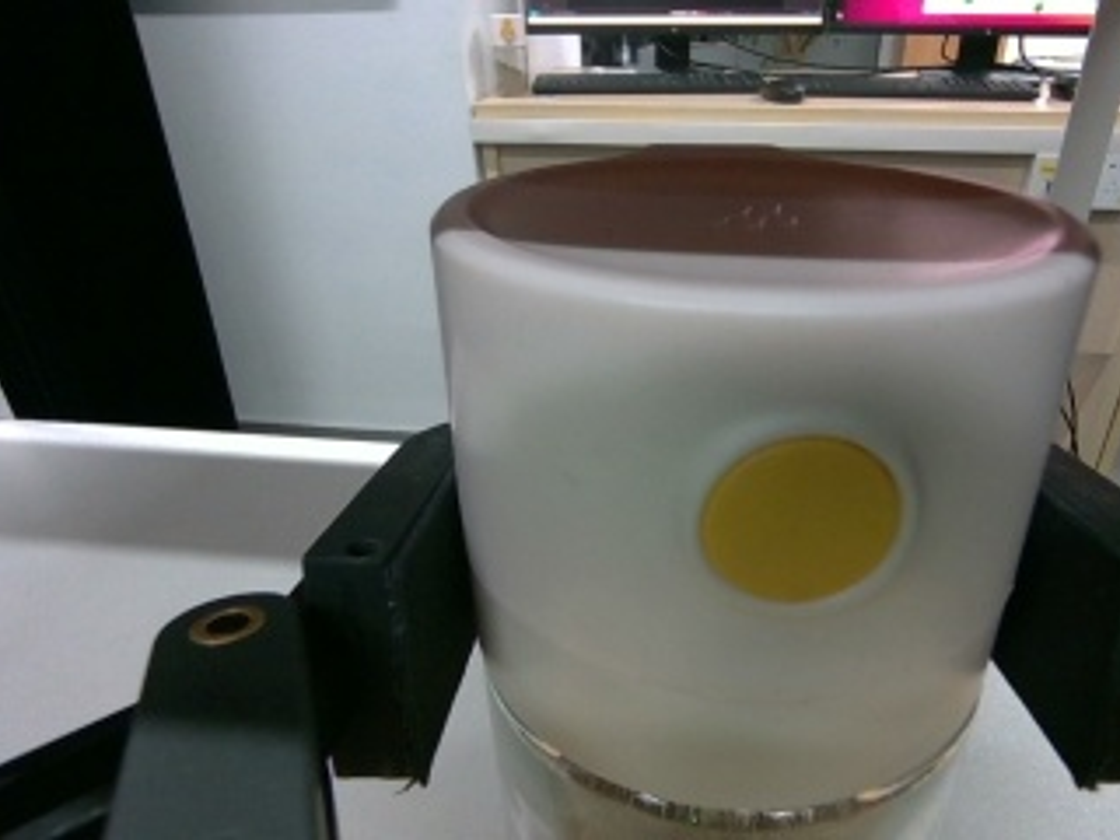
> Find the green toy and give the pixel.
green toy not visible
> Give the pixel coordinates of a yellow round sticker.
column 799, row 519
